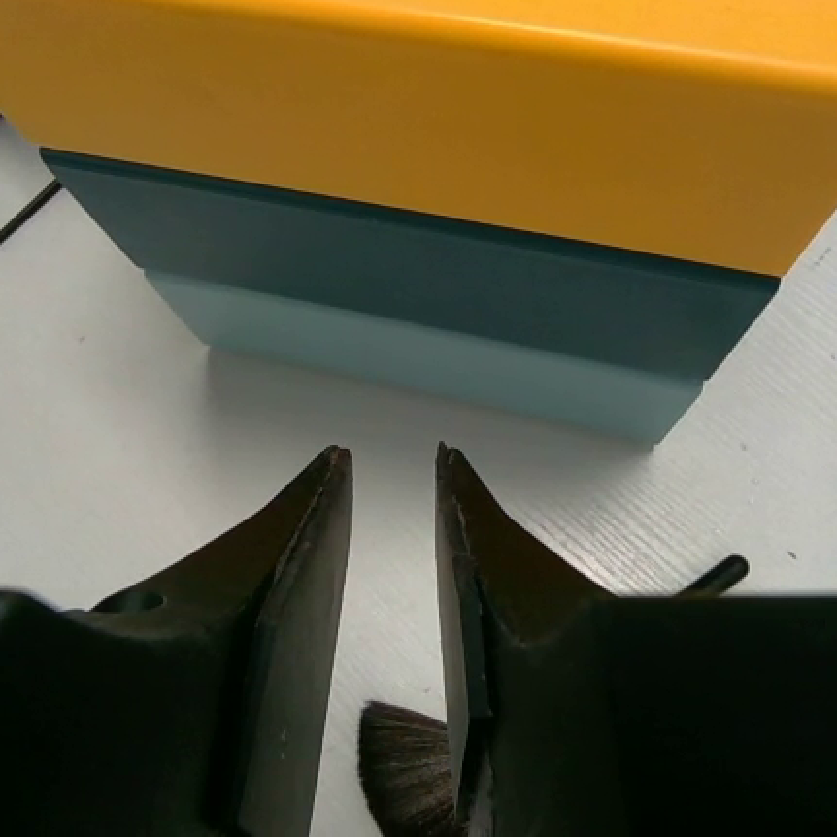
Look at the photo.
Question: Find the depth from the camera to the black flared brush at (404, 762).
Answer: 31.2 centimetres.

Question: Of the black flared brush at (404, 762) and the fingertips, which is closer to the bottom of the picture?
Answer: The black flared brush at (404, 762).

